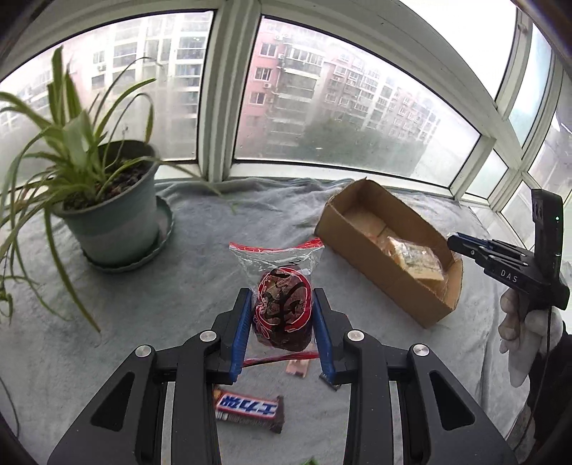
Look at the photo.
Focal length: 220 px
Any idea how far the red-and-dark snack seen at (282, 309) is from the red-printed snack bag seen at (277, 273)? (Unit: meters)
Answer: 0.017m
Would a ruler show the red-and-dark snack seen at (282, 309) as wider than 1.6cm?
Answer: Yes
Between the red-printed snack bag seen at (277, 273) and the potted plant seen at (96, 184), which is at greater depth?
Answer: The potted plant
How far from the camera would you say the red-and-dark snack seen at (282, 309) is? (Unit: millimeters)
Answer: 95mm
